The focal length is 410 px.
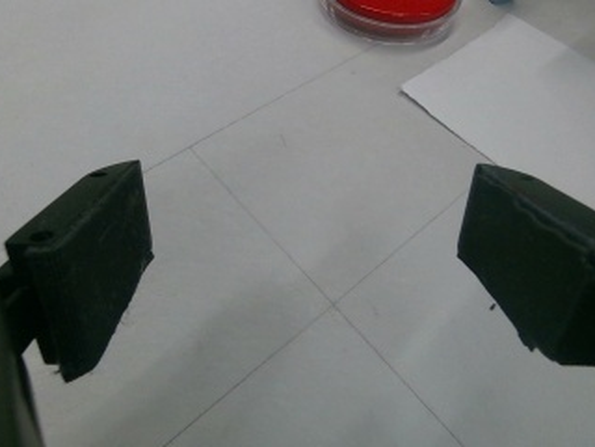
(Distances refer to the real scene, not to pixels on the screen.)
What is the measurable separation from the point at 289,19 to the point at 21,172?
15.9 centimetres

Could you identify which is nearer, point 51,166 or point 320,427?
point 320,427

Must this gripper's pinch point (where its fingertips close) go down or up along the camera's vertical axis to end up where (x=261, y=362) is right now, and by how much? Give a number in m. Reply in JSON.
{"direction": "down", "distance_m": 0.050}

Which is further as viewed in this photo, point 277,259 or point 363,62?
point 363,62

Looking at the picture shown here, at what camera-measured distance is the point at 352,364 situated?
13.4 centimetres

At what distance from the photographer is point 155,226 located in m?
0.154

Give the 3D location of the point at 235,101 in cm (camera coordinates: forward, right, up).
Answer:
(19.2, -3.0, 5.8)

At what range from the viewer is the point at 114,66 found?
0.647 ft

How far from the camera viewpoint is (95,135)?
17.4cm

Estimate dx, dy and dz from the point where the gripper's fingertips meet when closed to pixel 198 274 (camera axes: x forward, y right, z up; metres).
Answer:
(0.037, -0.036, -0.023)

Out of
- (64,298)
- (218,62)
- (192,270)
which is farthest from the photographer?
(218,62)

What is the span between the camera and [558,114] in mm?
204

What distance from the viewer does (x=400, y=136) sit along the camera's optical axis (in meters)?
0.188

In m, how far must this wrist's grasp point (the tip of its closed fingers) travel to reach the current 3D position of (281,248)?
0.048

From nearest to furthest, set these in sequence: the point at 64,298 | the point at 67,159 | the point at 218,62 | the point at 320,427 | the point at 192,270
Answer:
the point at 64,298 → the point at 320,427 → the point at 192,270 → the point at 67,159 → the point at 218,62

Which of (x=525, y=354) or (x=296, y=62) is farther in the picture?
(x=296, y=62)

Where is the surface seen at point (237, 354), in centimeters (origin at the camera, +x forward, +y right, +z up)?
(13.2, -2.0, -4.3)

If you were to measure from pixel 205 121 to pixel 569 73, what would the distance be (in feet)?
0.640

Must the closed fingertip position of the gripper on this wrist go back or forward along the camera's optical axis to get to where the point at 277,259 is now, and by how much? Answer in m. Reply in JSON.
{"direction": "forward", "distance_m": 0.043}

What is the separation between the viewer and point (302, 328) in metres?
0.138

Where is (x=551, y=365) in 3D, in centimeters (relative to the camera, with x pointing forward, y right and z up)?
(13.9, 8.5, -4.8)

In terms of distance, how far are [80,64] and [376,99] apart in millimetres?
148

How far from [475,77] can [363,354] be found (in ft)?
0.524

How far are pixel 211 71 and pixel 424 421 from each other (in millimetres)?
177

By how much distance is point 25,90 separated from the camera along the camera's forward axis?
0.184m

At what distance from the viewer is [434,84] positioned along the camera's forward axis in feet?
0.683

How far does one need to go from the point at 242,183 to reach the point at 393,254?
6.7cm
